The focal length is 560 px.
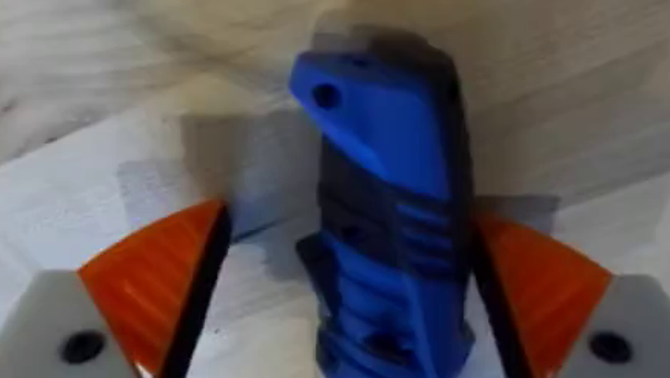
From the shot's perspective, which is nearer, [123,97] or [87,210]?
[123,97]

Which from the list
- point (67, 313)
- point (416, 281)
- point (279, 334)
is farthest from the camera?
point (279, 334)

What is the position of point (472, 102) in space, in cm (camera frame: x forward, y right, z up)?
(18.0, 4.3, 2.7)

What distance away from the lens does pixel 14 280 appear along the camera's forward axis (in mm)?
219

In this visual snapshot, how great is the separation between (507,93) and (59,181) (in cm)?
15.4

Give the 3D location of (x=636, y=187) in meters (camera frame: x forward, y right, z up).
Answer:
(0.194, 0.104, 0.000)

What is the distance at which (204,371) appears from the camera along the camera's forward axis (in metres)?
0.242

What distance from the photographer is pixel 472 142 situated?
7.36 inches

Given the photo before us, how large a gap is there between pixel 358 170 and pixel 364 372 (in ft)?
0.215

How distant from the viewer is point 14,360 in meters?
0.136

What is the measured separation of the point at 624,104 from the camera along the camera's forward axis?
18.0 cm

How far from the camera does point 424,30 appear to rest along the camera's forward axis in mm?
170

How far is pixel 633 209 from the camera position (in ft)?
0.651

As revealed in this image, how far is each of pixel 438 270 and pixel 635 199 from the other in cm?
8.0

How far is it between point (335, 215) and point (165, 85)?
6.7cm

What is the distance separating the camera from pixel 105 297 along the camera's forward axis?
0.517 ft

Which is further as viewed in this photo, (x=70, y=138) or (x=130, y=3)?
(x=70, y=138)

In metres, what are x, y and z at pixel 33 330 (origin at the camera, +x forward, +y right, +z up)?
(0.145, -0.079, -0.037)

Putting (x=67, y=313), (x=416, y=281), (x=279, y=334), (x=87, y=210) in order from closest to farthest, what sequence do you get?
(x=67, y=313) → (x=416, y=281) → (x=87, y=210) → (x=279, y=334)

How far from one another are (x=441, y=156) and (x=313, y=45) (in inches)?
2.03

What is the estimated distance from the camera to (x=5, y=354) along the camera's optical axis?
0.138 m

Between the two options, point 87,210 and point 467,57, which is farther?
point 87,210

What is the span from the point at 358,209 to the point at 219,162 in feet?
0.176
